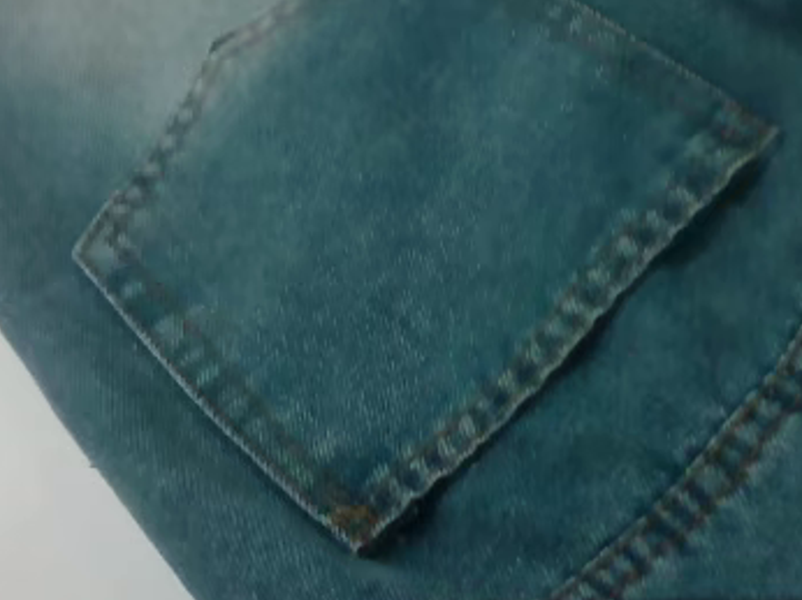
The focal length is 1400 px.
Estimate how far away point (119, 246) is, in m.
0.33
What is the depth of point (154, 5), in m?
0.37
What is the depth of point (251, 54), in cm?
34.8
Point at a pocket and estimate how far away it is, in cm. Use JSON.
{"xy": [418, 174], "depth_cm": 30.7}
